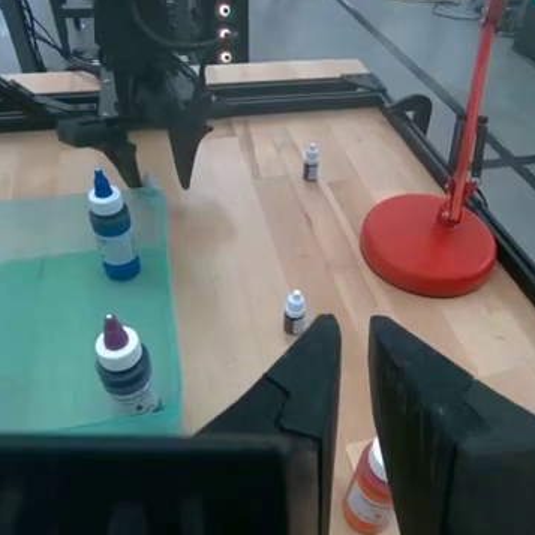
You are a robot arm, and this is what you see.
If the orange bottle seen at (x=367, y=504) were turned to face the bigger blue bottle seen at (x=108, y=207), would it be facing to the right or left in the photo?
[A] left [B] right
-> [A]
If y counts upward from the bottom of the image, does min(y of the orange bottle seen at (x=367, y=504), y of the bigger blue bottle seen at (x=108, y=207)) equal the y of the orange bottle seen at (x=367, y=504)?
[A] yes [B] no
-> [A]
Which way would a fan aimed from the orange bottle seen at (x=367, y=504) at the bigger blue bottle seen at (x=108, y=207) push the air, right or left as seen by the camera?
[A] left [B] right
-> [A]
